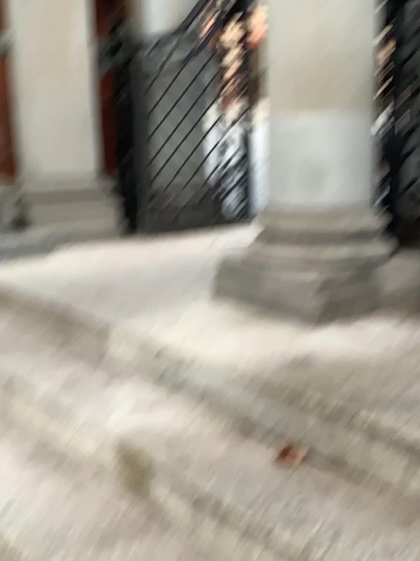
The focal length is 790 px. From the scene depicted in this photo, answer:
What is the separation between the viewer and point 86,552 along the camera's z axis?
180 cm

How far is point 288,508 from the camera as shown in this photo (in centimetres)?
166

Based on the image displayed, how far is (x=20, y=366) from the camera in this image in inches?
110

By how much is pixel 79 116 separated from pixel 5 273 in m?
1.13

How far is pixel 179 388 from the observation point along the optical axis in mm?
2340

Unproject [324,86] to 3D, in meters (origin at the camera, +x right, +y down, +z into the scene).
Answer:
(0.37, -0.63, 2.57)

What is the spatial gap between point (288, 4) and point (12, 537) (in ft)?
5.87

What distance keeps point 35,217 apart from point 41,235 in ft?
0.39

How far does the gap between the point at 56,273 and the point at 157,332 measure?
4.23ft

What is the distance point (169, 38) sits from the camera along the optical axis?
4734mm

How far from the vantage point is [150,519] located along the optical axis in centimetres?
192

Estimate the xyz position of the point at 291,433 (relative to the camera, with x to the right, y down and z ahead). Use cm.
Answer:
(20, 38, 195)

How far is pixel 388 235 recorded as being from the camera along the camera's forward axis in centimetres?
295

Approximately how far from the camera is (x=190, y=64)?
4.78 metres

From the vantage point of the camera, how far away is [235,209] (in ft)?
16.0

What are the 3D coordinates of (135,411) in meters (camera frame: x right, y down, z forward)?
(-0.21, 0.37, 2.28)

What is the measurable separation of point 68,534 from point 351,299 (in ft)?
4.05
